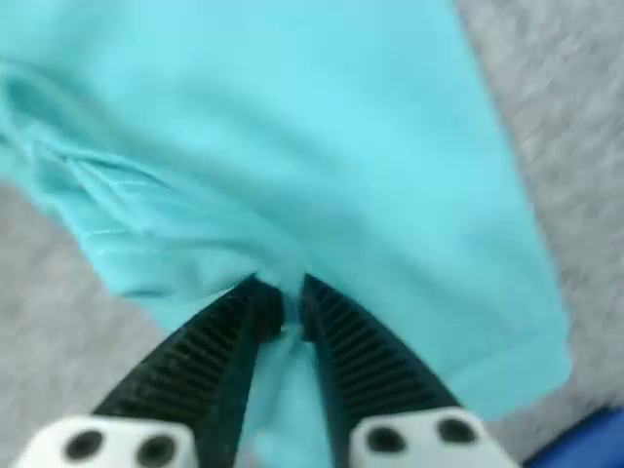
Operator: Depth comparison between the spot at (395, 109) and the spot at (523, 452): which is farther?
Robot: The spot at (523, 452)
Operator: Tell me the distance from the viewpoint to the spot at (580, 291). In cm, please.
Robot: 17 centimetres
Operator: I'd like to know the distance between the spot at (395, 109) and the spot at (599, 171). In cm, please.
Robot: 7 centimetres
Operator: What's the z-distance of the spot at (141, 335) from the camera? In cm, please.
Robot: 17 centimetres
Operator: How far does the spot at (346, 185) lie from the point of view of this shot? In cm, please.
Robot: 14 centimetres
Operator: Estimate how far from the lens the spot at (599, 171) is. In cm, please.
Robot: 15 centimetres
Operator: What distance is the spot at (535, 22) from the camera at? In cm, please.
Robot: 13 centimetres
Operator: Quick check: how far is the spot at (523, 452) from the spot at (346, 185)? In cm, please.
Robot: 15 centimetres
